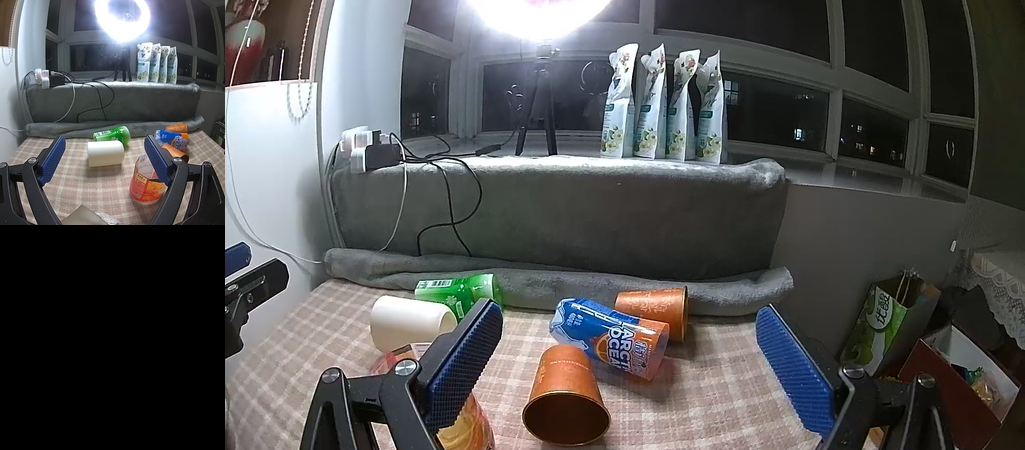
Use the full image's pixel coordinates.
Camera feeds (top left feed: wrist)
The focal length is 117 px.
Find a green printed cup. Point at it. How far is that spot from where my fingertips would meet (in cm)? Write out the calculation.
Where the fingertips would meet: pixel (104, 135), depth ≈ 13.1 cm
Green printed cup: pixel (112, 136), depth ≈ 36.3 cm
Ahead = object depth - fingertip depth = 36.3 - 13.1 = 23.2 cm
Right of the fingertips ≈ 2.6 cm
Down from the fingertips ≈ 6.3 cm
Distance = sqrt(ahead^2 + right^2 + down^2) = sqrt(23.2^2 + 2.6^2 + 6.3^2) = 24.2 cm
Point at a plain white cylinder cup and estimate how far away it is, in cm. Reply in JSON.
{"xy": [105, 153], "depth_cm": 28.0}
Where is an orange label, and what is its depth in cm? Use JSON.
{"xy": [145, 183], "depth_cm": 16.7}
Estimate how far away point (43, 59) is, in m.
0.631
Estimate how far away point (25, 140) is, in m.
0.385
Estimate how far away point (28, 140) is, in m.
0.386
